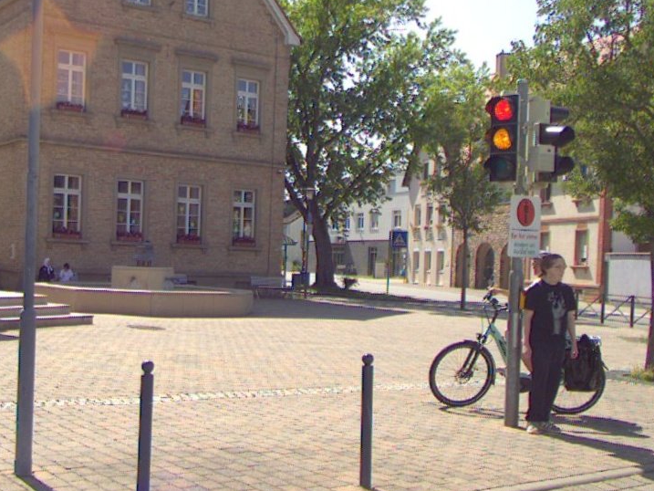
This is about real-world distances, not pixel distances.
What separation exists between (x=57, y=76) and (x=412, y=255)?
42492mm

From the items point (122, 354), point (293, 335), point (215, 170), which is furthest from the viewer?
point (215, 170)

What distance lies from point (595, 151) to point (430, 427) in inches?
274

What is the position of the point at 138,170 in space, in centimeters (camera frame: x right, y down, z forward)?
(-674, -259, 3154)

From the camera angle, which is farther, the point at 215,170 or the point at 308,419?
the point at 215,170

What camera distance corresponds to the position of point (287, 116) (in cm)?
4319

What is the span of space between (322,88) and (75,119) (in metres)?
14.1

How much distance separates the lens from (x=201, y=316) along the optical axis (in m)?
19.3

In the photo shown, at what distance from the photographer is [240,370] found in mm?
11220

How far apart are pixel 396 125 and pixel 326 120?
524cm

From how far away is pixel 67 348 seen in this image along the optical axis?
1215cm

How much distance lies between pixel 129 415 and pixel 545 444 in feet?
11.8

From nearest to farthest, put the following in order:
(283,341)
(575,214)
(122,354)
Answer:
(122,354) < (283,341) < (575,214)

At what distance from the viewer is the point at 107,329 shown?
1491 cm

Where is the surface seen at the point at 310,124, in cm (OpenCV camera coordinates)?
(-88, -526, 4161)

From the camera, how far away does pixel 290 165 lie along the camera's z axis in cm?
4455

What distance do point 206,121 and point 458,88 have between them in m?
13.1

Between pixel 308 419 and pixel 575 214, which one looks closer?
pixel 308 419

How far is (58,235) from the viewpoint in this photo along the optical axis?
29.4 metres

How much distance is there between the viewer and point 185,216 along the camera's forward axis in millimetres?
39692

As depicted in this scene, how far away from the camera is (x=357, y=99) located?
40.8 m

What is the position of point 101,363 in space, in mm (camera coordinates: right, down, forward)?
(-2809, 1425, 10945)

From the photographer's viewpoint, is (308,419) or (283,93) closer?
(308,419)
